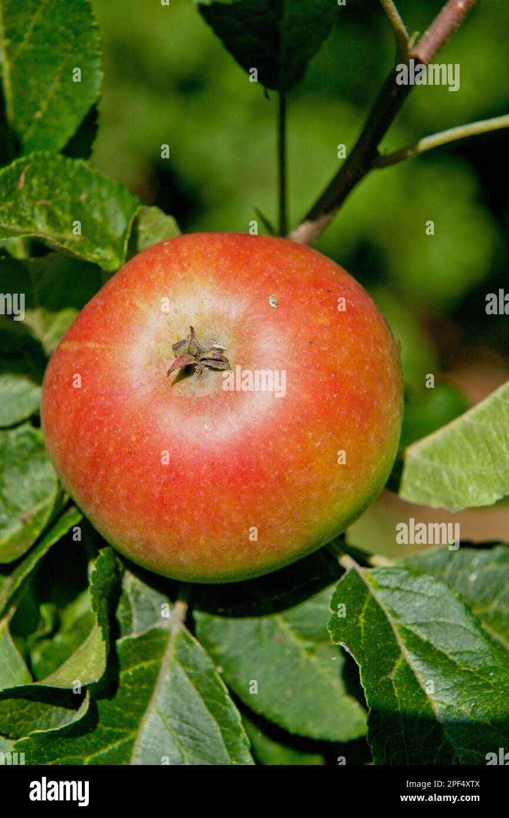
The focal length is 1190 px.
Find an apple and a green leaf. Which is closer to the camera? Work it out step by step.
Apple: at (225, 405), depth ≈ 23.9 cm
Green leaf: at (152, 711), depth ≈ 26.5 cm
Compare the depths: 23.9 < 26.5
Answer: apple
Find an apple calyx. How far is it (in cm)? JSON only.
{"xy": [198, 355], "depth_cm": 24.4}
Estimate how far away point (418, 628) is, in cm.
26.7
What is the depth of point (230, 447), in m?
0.236
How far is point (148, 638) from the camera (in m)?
0.269
